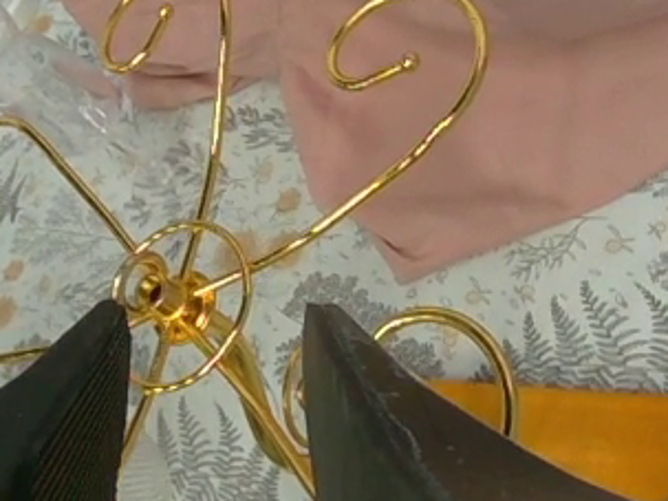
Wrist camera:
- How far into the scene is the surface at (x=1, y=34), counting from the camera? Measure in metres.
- 0.894 metres.
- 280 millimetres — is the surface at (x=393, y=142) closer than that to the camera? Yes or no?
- No.
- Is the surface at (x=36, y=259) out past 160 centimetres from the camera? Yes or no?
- No.
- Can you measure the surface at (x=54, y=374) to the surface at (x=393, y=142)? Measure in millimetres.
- 536 millimetres.
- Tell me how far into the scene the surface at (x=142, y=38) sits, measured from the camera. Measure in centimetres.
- 73.6 centimetres.
